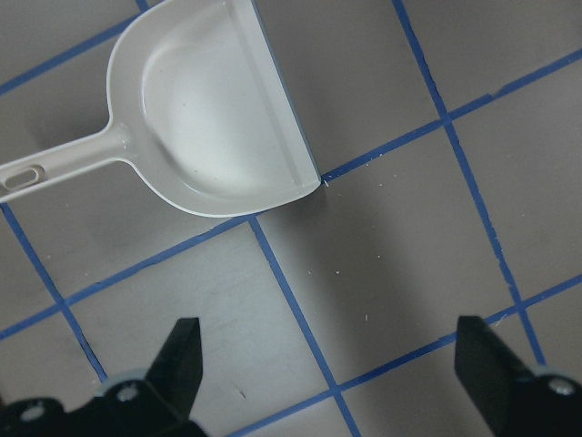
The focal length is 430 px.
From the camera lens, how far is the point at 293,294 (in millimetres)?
493

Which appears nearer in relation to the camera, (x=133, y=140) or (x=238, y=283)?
(x=133, y=140)

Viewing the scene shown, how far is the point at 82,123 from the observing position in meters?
0.456

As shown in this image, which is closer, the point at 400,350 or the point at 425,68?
the point at 425,68

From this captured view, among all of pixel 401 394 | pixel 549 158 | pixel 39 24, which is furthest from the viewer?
pixel 401 394

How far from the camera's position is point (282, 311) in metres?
0.496

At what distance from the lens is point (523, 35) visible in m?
0.454

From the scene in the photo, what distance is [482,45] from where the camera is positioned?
454 millimetres

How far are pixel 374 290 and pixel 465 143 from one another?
194 millimetres

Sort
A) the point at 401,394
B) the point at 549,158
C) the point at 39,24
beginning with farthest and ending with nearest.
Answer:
the point at 401,394 → the point at 549,158 → the point at 39,24

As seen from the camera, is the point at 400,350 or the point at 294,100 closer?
the point at 294,100

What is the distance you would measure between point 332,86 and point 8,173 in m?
0.322

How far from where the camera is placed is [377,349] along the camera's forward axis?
50.6cm

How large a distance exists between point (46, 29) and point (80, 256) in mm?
243

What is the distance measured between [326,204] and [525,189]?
227 millimetres

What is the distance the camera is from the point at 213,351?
1.643 ft

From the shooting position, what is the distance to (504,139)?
1.547ft

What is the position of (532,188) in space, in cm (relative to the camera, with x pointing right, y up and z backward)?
(26.5, 3.2, -48.2)

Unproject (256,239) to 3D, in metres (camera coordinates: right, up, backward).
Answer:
(-0.047, -0.026, -0.482)

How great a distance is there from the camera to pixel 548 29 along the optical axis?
454 millimetres

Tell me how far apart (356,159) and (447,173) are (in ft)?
0.343

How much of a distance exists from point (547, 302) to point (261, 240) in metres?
0.347

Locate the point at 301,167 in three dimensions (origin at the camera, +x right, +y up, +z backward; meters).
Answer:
(0.003, 0.054, -0.468)
